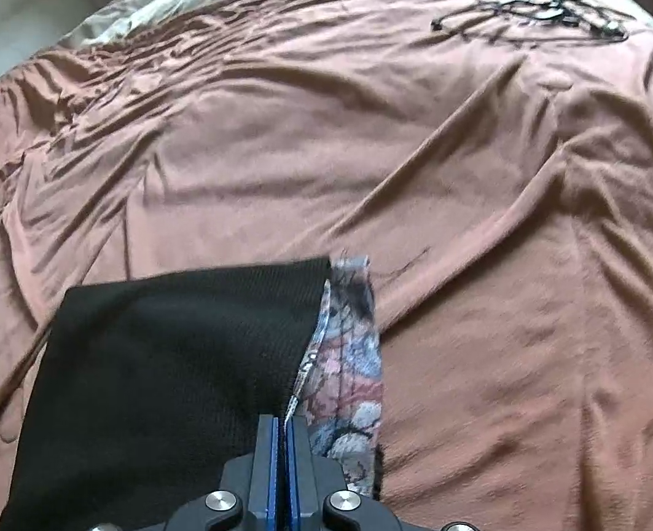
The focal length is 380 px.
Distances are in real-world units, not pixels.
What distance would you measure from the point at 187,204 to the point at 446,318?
22.6cm

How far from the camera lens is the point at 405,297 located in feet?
0.680

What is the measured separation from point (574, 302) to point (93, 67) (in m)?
0.953

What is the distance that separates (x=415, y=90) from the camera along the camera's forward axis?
0.305 m

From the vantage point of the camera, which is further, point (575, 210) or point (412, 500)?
point (575, 210)

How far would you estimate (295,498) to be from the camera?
0.074m

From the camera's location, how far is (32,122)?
628 millimetres

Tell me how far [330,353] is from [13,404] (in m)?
0.274

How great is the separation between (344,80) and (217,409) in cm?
30.3

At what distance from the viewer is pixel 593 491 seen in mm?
123

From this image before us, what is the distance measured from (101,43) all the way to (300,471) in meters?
1.067

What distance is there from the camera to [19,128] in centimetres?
62.5

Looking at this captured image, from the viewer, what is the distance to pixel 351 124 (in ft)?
1.013

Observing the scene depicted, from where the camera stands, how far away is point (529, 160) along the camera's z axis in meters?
0.245

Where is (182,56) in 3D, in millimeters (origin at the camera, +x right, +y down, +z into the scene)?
(-230, -373, 579)

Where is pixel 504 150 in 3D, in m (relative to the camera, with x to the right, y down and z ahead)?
(0.129, -0.087, 0.256)

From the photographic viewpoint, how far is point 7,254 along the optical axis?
0.382 meters

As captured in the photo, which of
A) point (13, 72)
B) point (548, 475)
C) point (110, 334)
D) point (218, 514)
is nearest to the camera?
point (218, 514)

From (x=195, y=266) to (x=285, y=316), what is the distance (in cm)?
12.2

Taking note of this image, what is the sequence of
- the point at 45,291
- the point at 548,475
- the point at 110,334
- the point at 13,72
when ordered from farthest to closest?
the point at 13,72, the point at 45,291, the point at 110,334, the point at 548,475

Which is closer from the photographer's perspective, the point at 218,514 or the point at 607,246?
the point at 218,514

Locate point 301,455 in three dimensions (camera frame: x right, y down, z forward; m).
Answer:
(-0.006, 0.047, 0.089)

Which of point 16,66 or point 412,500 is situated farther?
point 16,66
